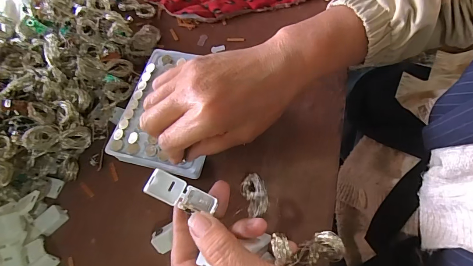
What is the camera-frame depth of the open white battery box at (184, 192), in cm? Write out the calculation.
Opposite edges: (148, 179), (216, 210)
Physical size across the view: about 5.7 cm
Size in pixels = sqrt((216 - 148)^2 + (210 - 179)^2) = 75 px
Focal length: about 310 px
Distance = focal length * physical size / size in pixels = 310 * 5.7 / 75 = 23.6 cm
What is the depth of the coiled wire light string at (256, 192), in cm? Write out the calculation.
Opposite edges: (249, 173), (262, 217)
Physical size across the view: about 4.3 cm
Size in pixels = sqrt((262 - 249)^2 + (217 - 173)^2) = 46 px
Distance = focal length * physical size / size in pixels = 310 * 4.3 / 46 = 29.0 cm
